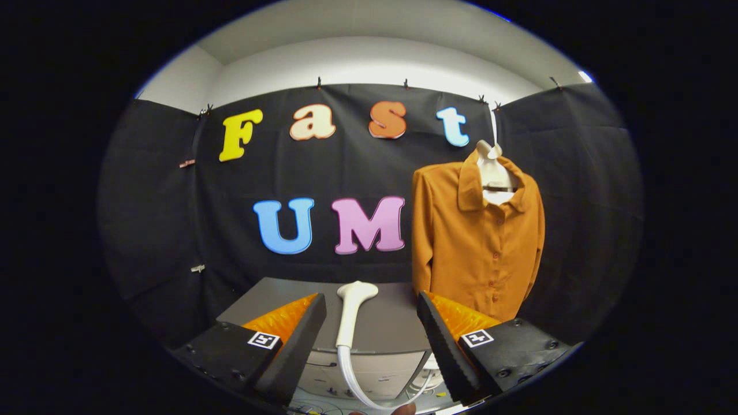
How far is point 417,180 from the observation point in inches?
17.07

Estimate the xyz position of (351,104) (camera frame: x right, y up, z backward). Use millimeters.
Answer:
(-94, 639, -874)

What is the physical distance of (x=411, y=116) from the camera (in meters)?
0.922

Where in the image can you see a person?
[403, 409]

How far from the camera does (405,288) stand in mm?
541

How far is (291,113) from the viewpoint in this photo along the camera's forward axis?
2.724ft

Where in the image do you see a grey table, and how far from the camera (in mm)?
(386,325), 364 mm

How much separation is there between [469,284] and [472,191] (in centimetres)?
27.7

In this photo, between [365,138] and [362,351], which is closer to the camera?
[362,351]

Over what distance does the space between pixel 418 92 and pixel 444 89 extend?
222mm

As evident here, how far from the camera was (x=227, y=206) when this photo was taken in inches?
32.51

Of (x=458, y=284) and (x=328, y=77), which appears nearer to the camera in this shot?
(x=458, y=284)

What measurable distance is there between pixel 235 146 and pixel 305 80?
23.40 inches

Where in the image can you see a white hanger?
(493, 172)

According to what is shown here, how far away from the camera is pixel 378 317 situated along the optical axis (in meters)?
0.400

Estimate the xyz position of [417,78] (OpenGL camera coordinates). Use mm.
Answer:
(301, 961, -913)

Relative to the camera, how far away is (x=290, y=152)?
85.3 centimetres

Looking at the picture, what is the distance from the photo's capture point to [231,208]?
830mm

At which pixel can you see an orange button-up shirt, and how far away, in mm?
[476,242], 408 mm

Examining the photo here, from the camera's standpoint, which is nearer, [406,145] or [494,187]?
[494,187]

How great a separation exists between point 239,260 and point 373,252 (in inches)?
30.63
